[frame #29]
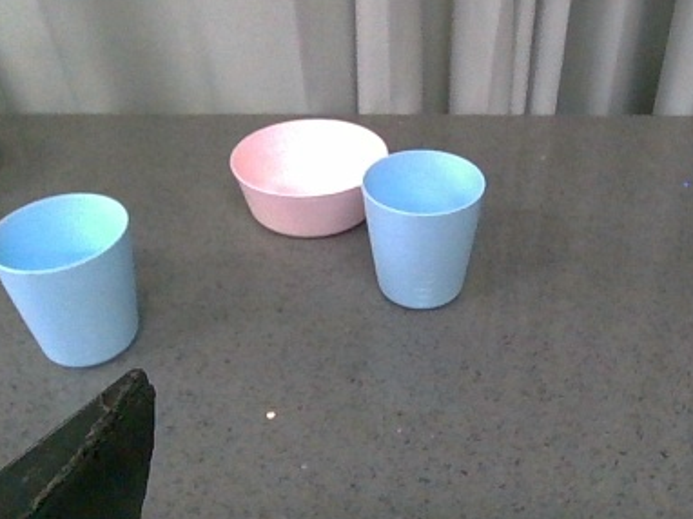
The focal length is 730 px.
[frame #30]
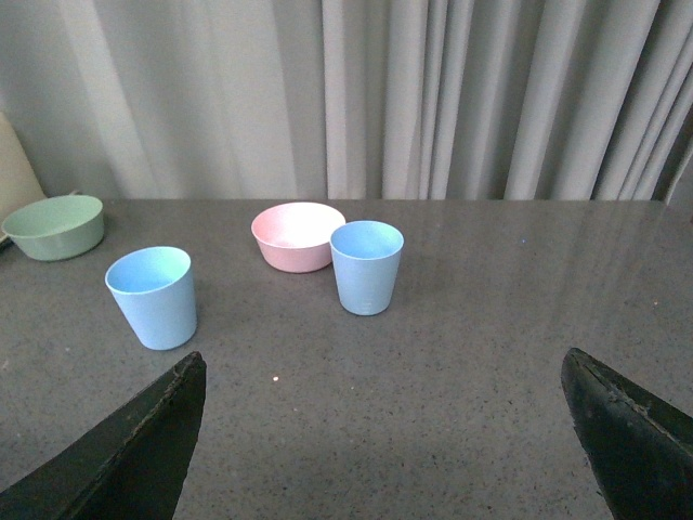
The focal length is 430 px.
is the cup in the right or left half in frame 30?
left

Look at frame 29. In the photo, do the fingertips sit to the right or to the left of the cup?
right

